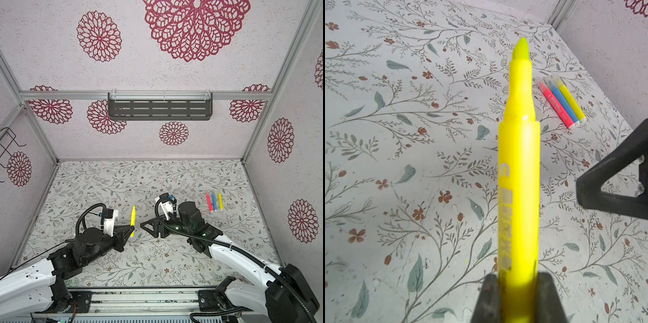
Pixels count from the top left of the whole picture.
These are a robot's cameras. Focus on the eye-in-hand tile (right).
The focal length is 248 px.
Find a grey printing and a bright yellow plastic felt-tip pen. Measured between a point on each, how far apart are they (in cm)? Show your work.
Grey printing: at (505, 218), depth ≈ 8.7 cm
Bright yellow plastic felt-tip pen: at (519, 163), depth ≈ 8.5 cm
Offset across the image ≈ 1.9 cm
Depth offset = 8.7 - 8.5 = 0.2 cm
Distance = sqrt(offset across the image^2 + depth offset^2) = sqrt(1.9^2 + 0.2^2) = 1.9 cm
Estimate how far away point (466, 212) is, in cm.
30.1
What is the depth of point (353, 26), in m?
0.383
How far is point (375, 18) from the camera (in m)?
0.418
